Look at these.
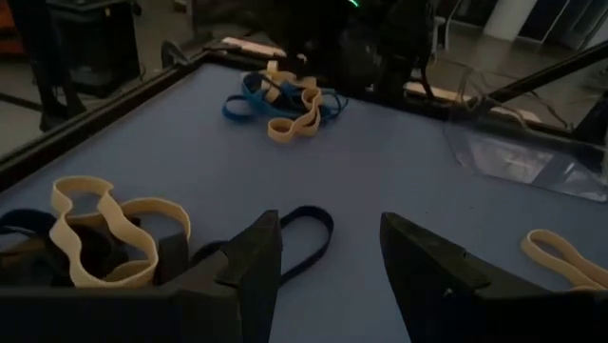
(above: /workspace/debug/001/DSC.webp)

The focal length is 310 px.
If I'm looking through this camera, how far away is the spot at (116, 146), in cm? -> 35.7 centimetres.
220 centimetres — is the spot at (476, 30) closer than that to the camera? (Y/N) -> N.
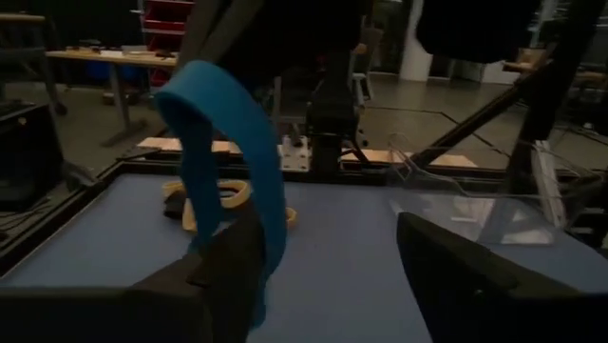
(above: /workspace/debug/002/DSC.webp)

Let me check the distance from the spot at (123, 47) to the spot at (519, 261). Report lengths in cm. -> 339.8 centimetres.
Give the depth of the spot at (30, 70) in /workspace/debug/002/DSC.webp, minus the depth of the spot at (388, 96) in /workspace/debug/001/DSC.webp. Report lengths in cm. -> 266.7 centimetres.
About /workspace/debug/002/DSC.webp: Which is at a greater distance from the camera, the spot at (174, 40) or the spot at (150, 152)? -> The spot at (174, 40).
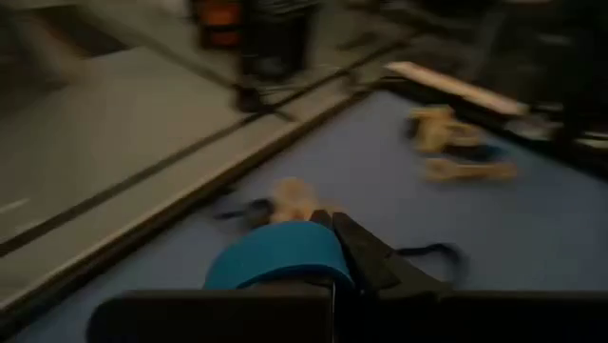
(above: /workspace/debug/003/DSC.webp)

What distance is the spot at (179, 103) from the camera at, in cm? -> 211.1 centimetres.
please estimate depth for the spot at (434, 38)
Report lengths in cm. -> 320.1 centimetres.
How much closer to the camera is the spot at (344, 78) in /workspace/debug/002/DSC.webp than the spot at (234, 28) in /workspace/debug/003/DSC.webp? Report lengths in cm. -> 210.3 centimetres.
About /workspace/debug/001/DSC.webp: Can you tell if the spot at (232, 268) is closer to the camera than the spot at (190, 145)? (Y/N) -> Y.
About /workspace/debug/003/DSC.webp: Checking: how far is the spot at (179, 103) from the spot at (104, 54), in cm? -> 103.7 centimetres.
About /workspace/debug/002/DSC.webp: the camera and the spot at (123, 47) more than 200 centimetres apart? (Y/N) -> Y.
